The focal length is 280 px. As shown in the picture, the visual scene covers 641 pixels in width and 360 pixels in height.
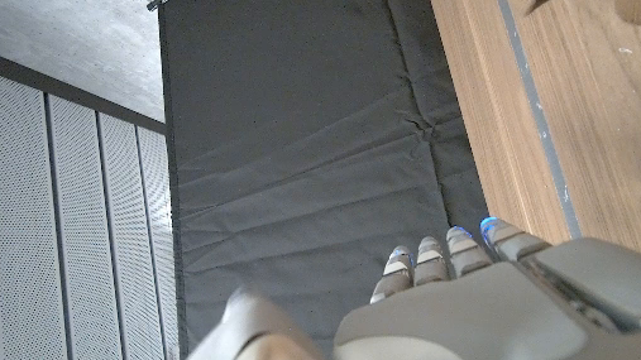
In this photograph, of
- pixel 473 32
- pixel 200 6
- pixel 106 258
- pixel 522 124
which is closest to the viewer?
pixel 522 124

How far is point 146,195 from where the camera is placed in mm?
1701

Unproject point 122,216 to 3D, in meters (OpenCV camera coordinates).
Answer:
(-0.992, 0.181, 1.545)

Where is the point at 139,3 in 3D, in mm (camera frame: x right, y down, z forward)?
(-655, -592, 1196)

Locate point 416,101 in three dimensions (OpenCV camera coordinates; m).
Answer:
(0.219, -0.161, 0.627)

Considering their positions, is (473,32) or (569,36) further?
(473,32)

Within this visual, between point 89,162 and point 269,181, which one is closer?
point 269,181

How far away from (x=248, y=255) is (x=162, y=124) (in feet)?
4.958

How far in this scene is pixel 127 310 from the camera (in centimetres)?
140.5

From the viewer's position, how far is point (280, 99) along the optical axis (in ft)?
2.697

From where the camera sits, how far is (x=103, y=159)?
5.116 ft

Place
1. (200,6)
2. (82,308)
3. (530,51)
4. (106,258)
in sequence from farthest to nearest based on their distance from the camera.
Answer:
(106,258) > (82,308) > (200,6) > (530,51)

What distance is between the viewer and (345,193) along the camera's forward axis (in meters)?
0.686

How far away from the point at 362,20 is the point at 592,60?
0.648 m

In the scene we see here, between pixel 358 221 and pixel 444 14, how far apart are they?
41.2cm

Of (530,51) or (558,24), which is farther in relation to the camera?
(530,51)

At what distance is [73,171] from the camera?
142.6cm

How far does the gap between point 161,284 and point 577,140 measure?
183.9cm

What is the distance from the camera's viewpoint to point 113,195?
1542 mm

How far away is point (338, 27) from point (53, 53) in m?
1.277

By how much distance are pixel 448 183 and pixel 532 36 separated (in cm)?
38.6

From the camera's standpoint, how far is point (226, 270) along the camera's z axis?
2.622ft

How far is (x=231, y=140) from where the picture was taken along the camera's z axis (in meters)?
0.875
